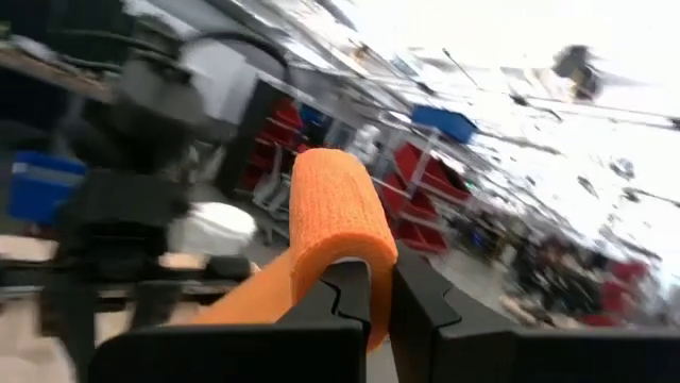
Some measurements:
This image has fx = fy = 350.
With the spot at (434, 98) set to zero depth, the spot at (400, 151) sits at -1.67 meters.
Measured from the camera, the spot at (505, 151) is 4.60 meters away.
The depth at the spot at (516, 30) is 3.50 meters.
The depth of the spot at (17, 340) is 0.40 meters.
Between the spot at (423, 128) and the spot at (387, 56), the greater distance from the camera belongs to the spot at (387, 56).
